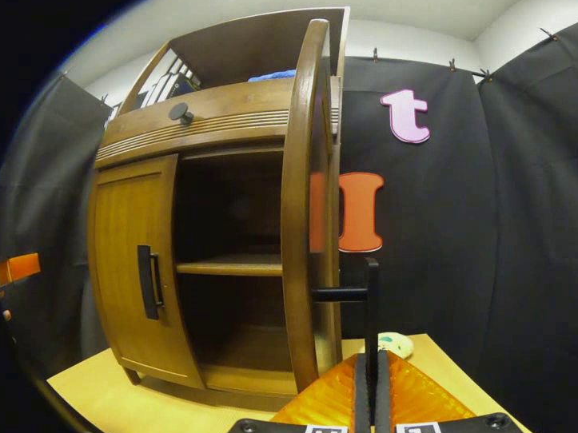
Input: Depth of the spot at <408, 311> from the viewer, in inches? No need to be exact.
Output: 34 inches.
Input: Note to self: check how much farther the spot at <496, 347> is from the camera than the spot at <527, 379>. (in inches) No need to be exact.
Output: Around 9 inches deeper.
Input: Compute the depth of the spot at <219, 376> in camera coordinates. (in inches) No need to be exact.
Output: Around 18 inches.
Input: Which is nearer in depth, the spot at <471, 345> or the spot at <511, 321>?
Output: The spot at <511, 321> is nearer the lens.
